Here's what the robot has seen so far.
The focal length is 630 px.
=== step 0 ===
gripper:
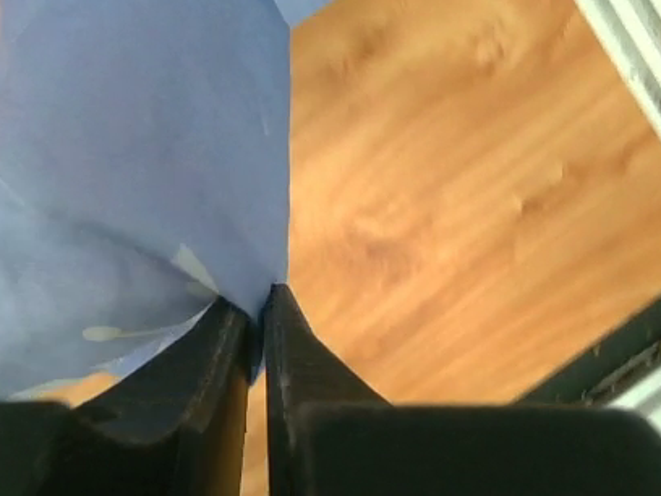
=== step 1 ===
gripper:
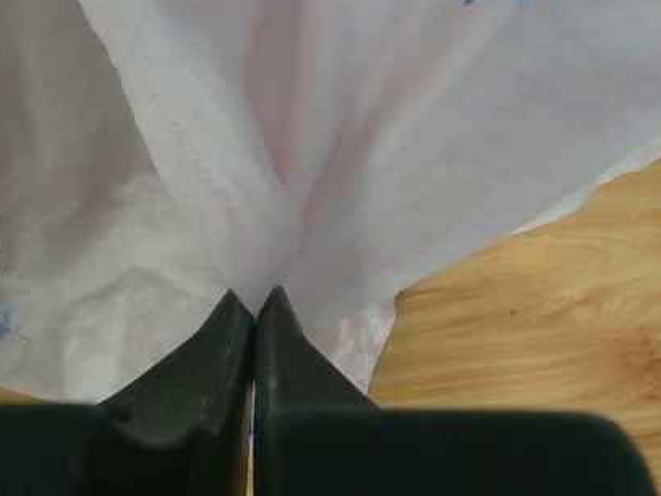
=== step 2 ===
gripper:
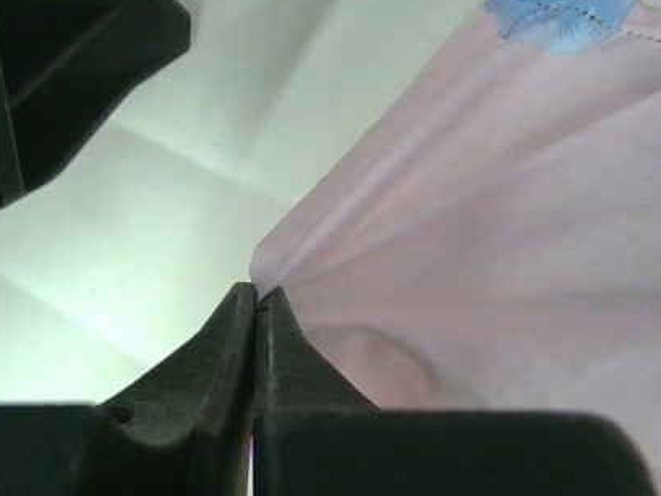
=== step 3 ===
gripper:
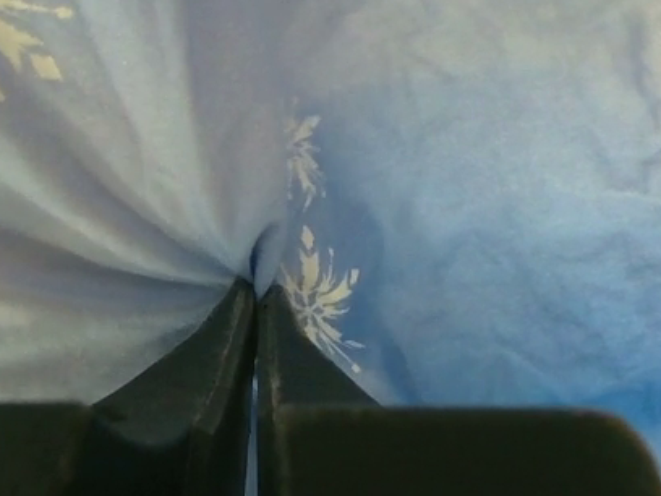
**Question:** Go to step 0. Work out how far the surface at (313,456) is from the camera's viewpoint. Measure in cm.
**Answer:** 3 centimeters.

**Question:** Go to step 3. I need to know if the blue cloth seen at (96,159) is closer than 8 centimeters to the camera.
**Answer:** Nope.

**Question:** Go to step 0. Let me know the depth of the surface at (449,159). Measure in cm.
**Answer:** 33 centimeters.

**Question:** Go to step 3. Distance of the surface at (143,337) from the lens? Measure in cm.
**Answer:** 15 centimeters.

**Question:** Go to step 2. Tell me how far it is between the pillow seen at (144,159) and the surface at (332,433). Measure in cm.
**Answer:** 18 centimeters.

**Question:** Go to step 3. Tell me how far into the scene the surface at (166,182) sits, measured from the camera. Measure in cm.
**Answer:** 14 centimeters.

